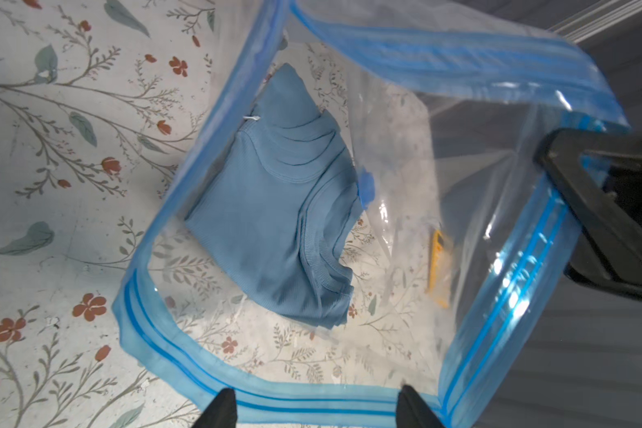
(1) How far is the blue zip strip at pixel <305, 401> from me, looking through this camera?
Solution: 29.3 cm
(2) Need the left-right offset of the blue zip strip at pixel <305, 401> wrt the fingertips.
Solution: 1.0 cm to the left
